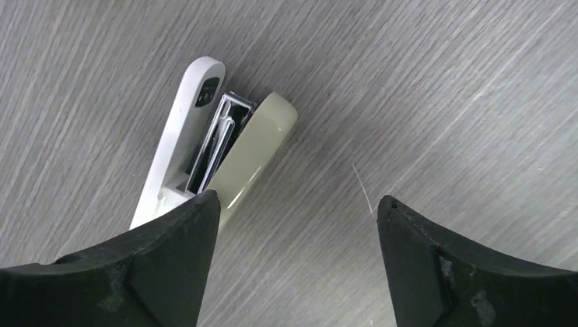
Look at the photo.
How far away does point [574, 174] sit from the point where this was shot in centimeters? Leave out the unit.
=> 15.3
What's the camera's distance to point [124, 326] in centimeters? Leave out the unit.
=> 7.4
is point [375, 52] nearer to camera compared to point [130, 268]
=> no
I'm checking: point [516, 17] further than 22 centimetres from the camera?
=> no
